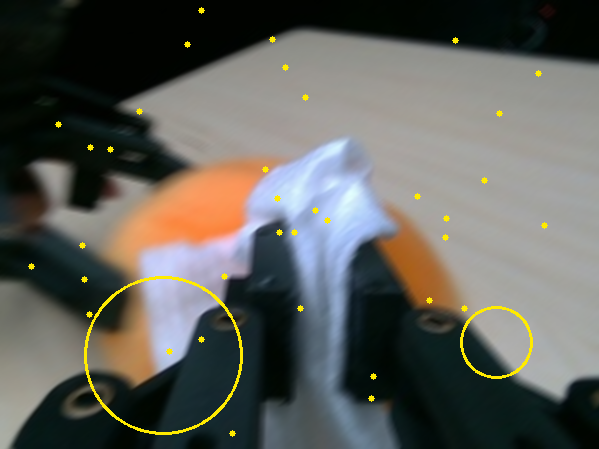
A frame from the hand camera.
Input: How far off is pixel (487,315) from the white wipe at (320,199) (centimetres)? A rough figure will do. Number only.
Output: 16
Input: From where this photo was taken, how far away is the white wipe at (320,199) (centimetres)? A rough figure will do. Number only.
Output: 9
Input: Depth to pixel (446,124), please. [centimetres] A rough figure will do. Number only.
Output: 37
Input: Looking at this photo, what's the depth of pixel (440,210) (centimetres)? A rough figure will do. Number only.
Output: 28
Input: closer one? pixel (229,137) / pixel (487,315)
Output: pixel (487,315)
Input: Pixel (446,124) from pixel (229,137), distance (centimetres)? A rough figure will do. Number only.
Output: 20
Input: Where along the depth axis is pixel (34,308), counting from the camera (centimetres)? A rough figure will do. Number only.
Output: 25
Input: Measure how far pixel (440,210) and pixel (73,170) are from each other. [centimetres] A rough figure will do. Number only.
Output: 23
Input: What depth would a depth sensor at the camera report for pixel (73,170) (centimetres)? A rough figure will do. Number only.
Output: 19
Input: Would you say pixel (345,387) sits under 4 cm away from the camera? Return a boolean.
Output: false
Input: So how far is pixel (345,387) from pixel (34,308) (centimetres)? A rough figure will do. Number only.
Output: 25
